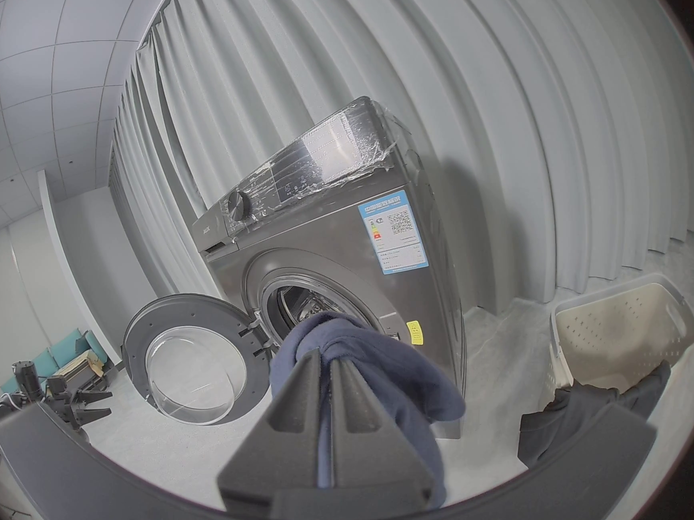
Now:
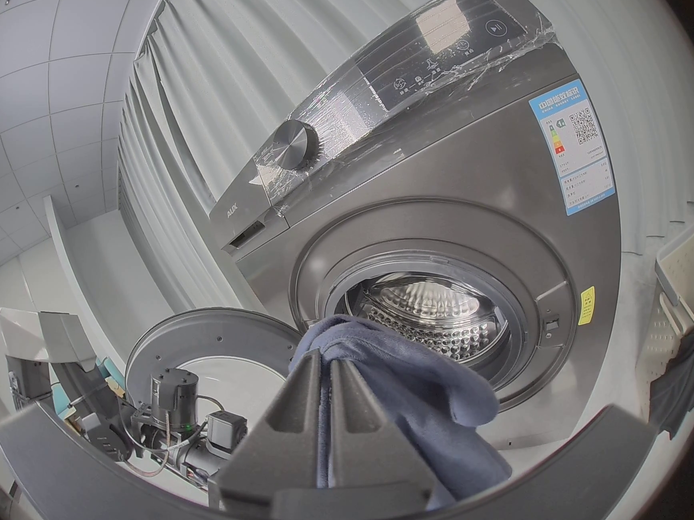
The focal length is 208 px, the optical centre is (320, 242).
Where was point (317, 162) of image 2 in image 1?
[251, 218]
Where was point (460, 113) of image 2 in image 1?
[319, 208]
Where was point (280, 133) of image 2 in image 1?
[231, 196]
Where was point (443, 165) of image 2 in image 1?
[312, 234]
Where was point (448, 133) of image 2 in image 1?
[313, 218]
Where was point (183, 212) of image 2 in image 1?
[172, 203]
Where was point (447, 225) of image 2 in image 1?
[319, 265]
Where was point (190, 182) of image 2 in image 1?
[180, 177]
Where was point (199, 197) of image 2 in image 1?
[187, 192]
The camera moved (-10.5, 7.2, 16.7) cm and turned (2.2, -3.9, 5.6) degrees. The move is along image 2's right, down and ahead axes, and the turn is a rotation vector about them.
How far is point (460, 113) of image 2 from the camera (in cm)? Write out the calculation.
Same point in image 1: (319, 208)
Lens distortion: too large to triangulate
Depth by eye: about 14.0 cm
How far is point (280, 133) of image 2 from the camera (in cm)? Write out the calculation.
Same point in image 1: (231, 196)
Lens distortion: too large to triangulate
Depth by eye: about 23.1 cm
